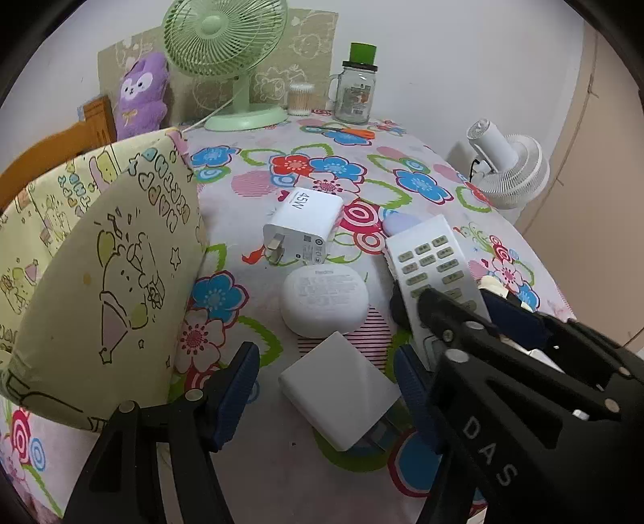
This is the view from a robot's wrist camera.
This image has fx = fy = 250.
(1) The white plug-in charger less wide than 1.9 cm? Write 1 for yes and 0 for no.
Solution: 0
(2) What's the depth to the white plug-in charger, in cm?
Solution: approximately 16.2 cm
